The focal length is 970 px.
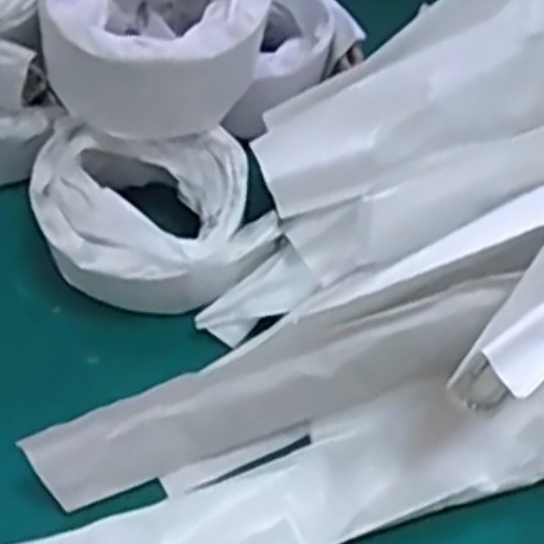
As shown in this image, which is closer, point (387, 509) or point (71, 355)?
point (387, 509)

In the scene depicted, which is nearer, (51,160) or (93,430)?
(93,430)

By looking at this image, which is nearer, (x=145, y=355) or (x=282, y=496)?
(x=282, y=496)

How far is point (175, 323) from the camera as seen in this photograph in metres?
0.451

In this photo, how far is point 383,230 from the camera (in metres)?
0.390

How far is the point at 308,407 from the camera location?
40.4 centimetres

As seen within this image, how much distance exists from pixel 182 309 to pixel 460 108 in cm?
15.1

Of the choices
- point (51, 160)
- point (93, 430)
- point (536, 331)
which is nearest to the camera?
point (536, 331)

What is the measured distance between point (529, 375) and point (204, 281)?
0.547 ft

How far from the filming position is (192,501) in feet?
1.315

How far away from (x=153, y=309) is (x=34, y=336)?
0.059m

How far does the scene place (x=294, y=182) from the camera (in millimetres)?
408

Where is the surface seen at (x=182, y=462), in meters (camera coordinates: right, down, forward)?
(-0.039, 0.082, 0.411)

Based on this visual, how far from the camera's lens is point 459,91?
0.399 meters

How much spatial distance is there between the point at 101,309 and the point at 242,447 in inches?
3.95

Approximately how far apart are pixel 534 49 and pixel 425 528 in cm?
20.1

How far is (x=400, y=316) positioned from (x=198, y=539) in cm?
12.2

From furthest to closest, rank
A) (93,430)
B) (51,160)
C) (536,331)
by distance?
(51,160) > (93,430) > (536,331)

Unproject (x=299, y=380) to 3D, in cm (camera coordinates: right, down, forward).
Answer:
(1.1, 4.4, 38.7)

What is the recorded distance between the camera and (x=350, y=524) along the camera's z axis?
38.3cm

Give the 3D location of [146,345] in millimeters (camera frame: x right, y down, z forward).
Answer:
(-58, 34, 446)

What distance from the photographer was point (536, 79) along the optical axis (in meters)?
0.401

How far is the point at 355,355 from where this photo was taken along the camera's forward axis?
15.17 inches
